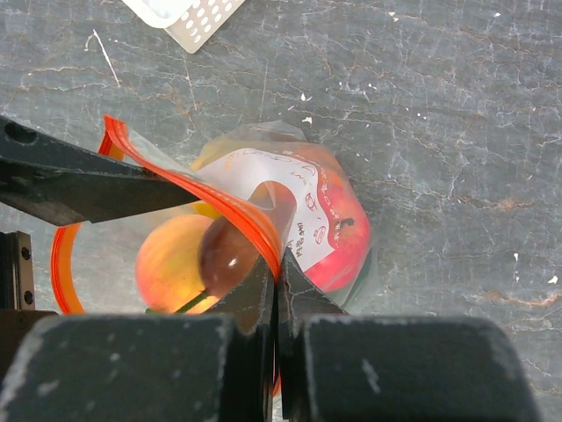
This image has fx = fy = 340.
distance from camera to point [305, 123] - 14 in
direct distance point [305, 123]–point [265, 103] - 2 in
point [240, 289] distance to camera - 4 in
